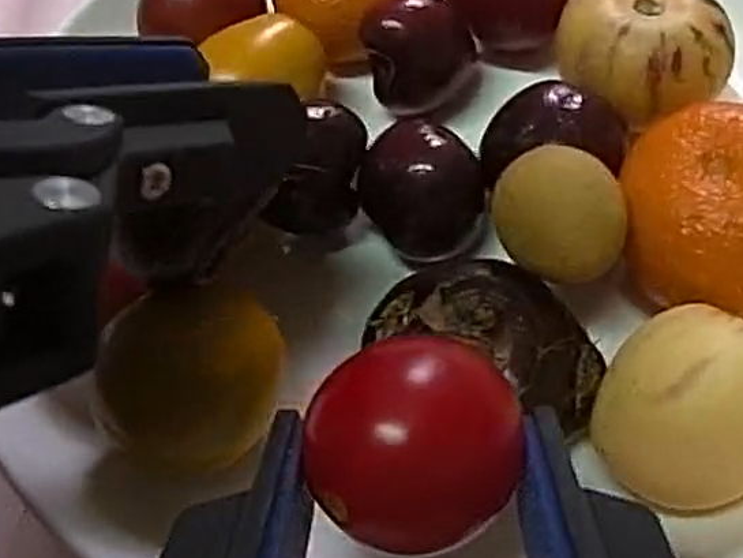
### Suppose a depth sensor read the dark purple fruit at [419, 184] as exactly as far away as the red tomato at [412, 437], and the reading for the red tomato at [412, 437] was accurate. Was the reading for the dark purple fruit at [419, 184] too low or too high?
too low

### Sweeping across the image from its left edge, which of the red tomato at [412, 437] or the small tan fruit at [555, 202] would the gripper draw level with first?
the red tomato

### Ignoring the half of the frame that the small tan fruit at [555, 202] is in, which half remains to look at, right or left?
left

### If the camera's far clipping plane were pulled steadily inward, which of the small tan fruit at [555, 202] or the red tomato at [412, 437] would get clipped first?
the small tan fruit

